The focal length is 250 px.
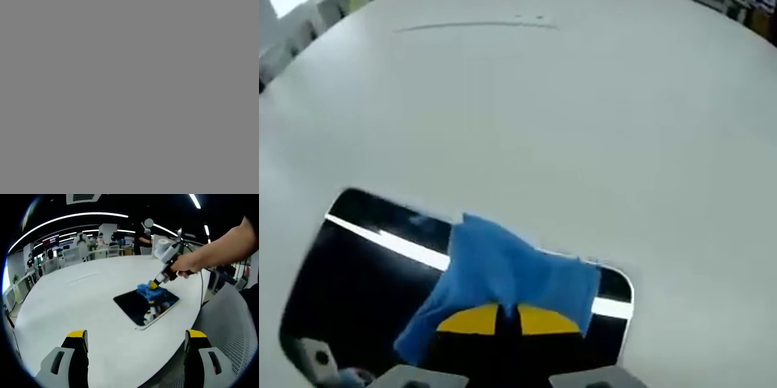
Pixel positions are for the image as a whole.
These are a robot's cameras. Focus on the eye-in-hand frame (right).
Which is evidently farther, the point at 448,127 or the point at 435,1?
the point at 435,1

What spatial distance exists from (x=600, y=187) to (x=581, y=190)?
0.01m

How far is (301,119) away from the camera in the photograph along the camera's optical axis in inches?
9.65

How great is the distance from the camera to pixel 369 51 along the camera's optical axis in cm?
32.0

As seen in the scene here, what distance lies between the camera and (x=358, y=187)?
0.18 m

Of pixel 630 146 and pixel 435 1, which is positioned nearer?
pixel 630 146

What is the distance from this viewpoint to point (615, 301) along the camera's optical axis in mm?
125

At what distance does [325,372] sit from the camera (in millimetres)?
100

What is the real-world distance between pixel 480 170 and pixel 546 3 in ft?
1.28

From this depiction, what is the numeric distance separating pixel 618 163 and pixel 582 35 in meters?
0.22

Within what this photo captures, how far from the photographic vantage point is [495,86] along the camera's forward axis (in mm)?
230

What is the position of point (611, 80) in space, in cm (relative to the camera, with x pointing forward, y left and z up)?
(23.1, -9.9, 11.7)

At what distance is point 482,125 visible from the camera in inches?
7.97

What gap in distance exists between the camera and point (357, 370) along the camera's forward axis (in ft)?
0.34

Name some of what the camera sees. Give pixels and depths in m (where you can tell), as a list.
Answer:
- blue cloth (506,272): 0.117 m
- mirror (357,283)

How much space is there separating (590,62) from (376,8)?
0.69 meters

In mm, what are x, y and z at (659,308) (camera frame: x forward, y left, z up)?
(125, -88, -69)

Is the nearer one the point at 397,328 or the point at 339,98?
the point at 397,328
